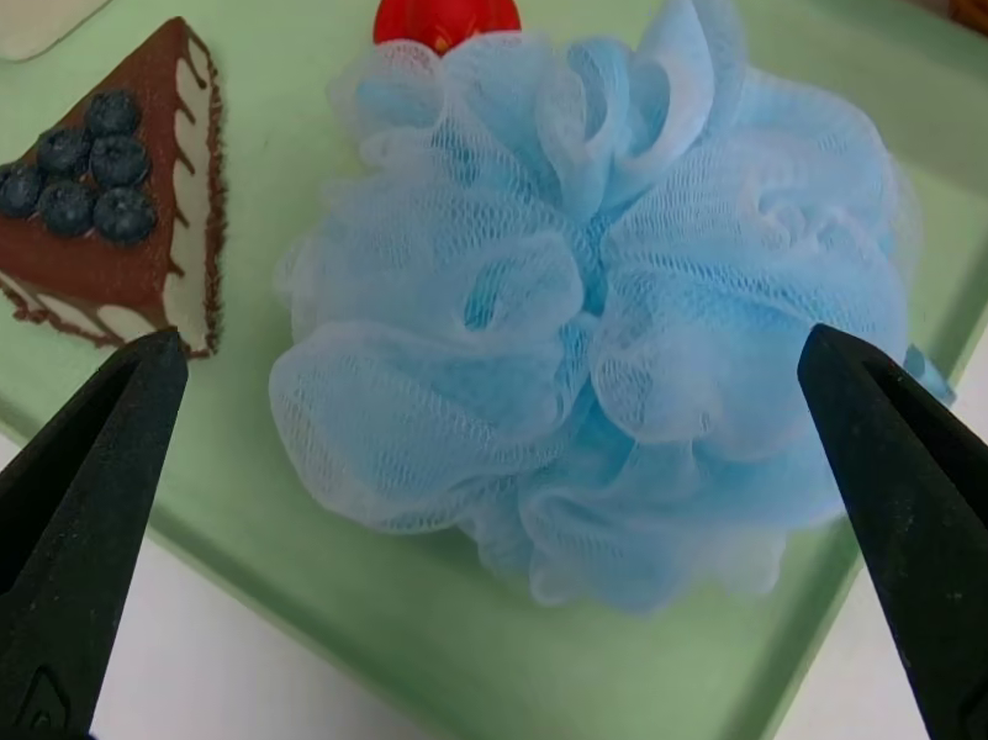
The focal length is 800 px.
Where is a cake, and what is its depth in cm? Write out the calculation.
Location: (107, 202)
Edge pixels: (59, 122), (218, 305)
Apparent size = √((218 − 59)² + (305 − 122)²) = 242 px
True size ≈ 6.6 cm
Depth = focal length × true size / apparent size = 800 × 6.6 / 242 = 21.8 cm
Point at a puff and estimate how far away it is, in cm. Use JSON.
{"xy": [600, 295], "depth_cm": 14.8}
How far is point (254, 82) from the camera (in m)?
0.274
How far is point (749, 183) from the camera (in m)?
0.139
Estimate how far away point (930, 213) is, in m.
0.249
